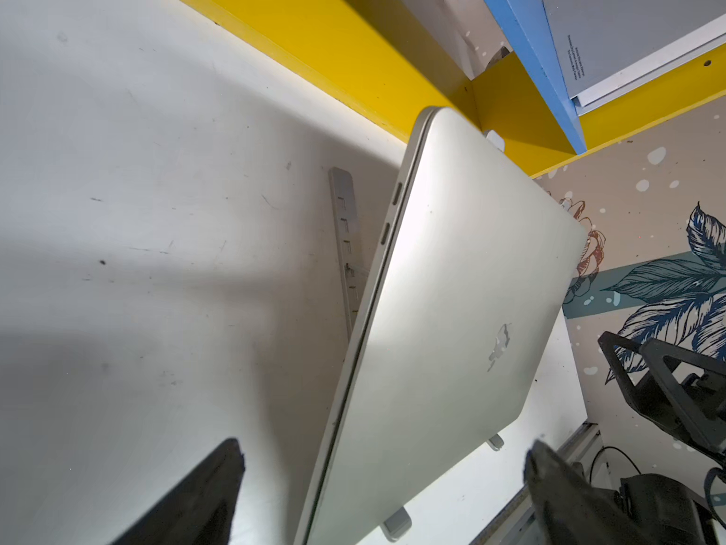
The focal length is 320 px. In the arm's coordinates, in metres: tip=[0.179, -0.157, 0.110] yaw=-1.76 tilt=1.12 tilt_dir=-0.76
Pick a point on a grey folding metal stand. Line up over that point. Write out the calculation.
Grey folding metal stand: pixel (345, 253)
Going straight down, the gripper lands at: (234, 438)
Error right in the image ≈ 0.062 m
Error up in the image ≈ 0.117 m
Image right, in the arm's axes = (cos(yaw), sin(yaw)) = (cos(-1.76), sin(-1.76)) = (-0.188, -0.982)
Image up, in the arm's axes = (-sin(yaw), cos(yaw)) = (0.982, -0.188)
Move = error right · image right + error up · image up = 0.062 · (-0.188, -0.982) + 0.117 · (0.982, -0.188) = (0.103, -0.083) m
New position = tip + move = (0.179, -0.157) + (0.103, -0.083) = (0.282, -0.240) m
Distance to move = √(0.103² + (-0.083)²) = 0.132 m
Lined up before moving (within 0.02 m)? 0.132 ≥ 0.02, so no
